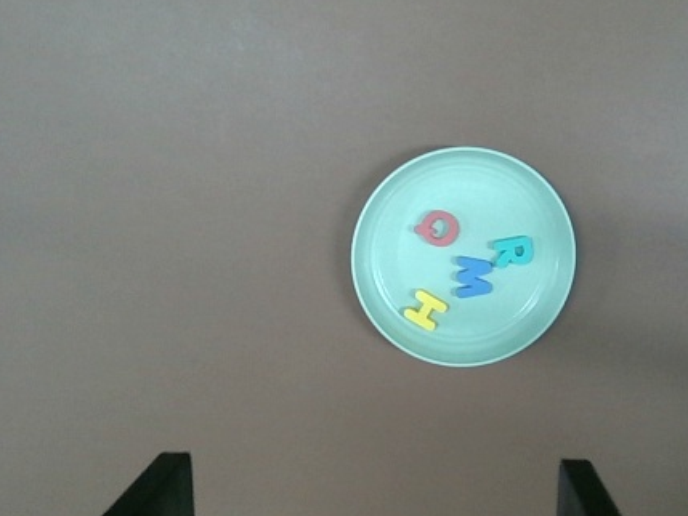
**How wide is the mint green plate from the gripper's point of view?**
The mint green plate: about 7.9 inches.

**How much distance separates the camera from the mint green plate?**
The camera is 22.3 inches from the mint green plate.

